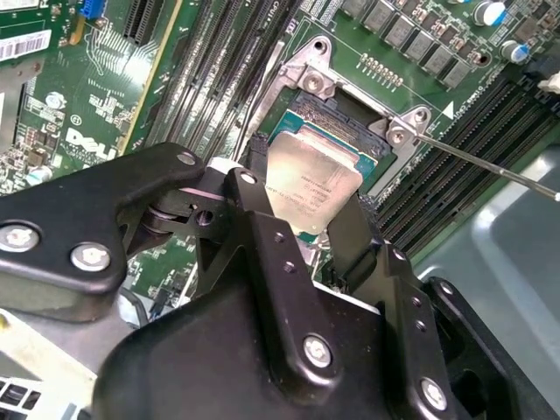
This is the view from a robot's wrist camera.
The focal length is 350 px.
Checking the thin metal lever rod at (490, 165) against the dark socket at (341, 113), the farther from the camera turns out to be the dark socket.
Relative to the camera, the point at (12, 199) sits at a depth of 2.5 inches.
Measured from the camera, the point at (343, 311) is 3.3 inches away.
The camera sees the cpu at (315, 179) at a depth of 5.8 inches.
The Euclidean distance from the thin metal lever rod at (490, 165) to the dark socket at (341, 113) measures 2.6 inches.
